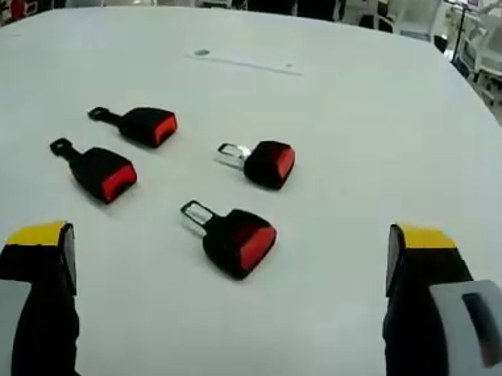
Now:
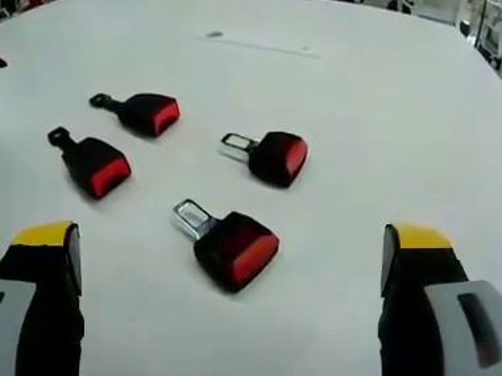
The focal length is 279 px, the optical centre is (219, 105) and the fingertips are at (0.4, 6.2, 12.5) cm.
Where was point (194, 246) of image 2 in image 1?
[202, 240]
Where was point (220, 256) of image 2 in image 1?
[230, 245]
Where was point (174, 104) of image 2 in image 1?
[172, 118]
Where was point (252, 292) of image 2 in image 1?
[255, 278]
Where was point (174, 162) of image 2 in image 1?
[174, 170]
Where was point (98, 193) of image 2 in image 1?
[108, 198]
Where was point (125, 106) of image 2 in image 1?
[125, 119]
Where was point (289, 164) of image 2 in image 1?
[280, 169]
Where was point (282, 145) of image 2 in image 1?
[273, 153]
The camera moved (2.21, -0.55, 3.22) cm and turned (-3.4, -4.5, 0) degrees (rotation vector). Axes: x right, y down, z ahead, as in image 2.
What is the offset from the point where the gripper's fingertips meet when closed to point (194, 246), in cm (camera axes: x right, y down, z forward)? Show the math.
Same point in image 1: (202, 240)
Lens distortion: large, but it has little effect on this depth
Corrected for the turn = (202, 240) rotated by (3.4, 4.5, 0) degrees = (224, 220)
Shift in x = 224 − 194 = 30 px
Pixels from centre = 224 − 219 = 5 px
Depth = (focal length × move right − pixels from centre × move ahead) / shift = (279 × 2.21 − 5 × 3.22) / 30 = (616.59 − 16.1) / 30 = 600.49 / 30 = 20.0 cm
Right of the camera ≈ -2.0 cm
Down from the camera ≈ 11.1 cm
Offset = (right, down, depth) − fingertips = (-2.0, 11.1, 20.0) − (0.4, 6.2, 12.5) = (-2.4, 4.9, 7.5) cm
Would closing now pinch that exact spot? no
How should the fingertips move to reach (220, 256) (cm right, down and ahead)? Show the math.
Same point in image 1: (230, 245)
Lens distortion: large, but it has little effect on this depth
Corrected for the turn = (230, 245) rotated by (3.4, 4.5, 0) degrees = (251, 226)
Shift in x = 251 − 220 = 31 px
Pixels from centre = 251 − 219 = 32 px
Depth = (focal length × move right − pixels from centre × move ahead) / shift = (279 × 2.21 − 32 × 3.22) / 31 = (616.59 − 103.04) / 31 = 513.55 / 31 = 16.6 cm
Right of the camera ≈ 0.1 cm
Down from the camera ≈ 10.0 cm
Offset = (right, down, depth) − fingertips = (0.1, 10.0, 16.6) − (0.4, 6.2, 12.5) = (-0.3, 3.8, 4.1) cm
Would closing now pinch that exact spot? no
